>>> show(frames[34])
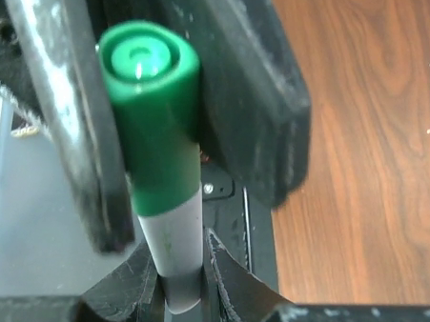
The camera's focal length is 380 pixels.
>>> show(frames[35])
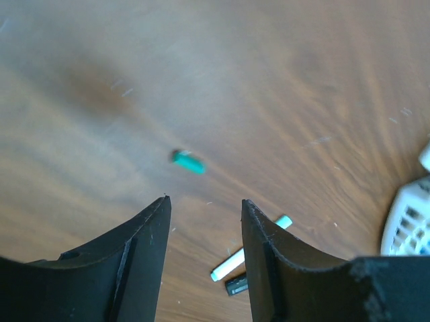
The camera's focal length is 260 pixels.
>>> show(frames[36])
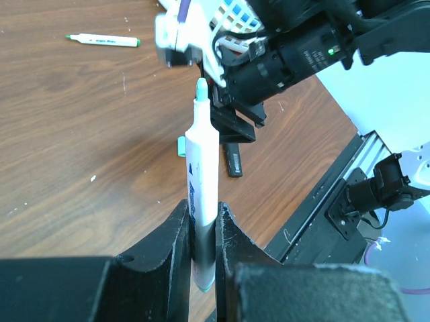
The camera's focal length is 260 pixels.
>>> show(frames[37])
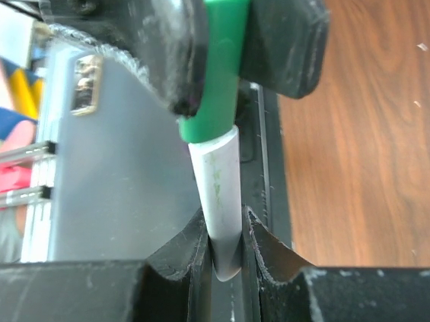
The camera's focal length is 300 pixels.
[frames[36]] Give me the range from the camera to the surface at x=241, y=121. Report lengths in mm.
307
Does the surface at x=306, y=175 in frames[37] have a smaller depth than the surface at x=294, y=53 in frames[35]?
Nope.
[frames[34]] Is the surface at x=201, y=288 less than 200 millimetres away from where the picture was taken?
Yep.
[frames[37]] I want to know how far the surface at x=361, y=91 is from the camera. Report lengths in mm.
444
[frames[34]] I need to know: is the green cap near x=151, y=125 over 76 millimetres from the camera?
Nope.
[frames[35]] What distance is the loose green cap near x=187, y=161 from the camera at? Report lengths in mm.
240
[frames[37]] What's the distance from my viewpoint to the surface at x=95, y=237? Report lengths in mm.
610
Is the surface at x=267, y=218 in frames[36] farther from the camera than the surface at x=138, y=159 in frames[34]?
Yep.
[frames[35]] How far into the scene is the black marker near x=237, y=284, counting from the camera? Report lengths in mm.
347
